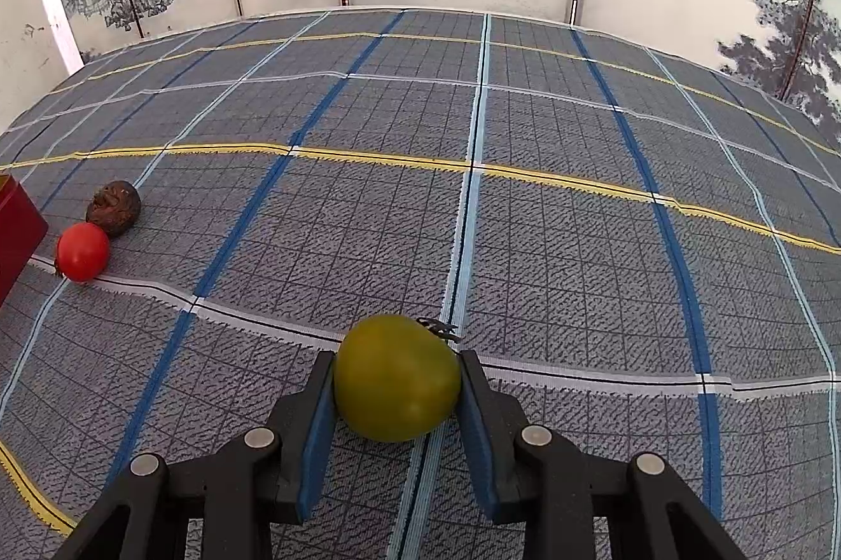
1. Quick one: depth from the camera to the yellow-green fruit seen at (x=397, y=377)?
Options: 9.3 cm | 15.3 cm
9.3 cm
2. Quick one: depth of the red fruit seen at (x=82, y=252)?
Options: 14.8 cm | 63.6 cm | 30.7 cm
14.8 cm
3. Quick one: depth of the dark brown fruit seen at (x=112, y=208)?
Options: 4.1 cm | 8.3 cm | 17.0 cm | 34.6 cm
17.0 cm
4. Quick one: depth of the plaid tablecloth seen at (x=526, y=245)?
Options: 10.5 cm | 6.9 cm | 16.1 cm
16.1 cm
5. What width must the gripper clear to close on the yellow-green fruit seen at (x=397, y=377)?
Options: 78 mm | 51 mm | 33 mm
33 mm
